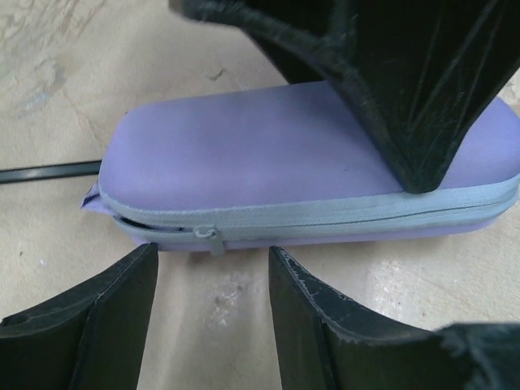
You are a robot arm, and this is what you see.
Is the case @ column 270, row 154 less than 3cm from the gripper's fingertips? Nope.
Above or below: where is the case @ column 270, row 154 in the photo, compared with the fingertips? Above.
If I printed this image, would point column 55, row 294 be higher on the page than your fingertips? Nope.
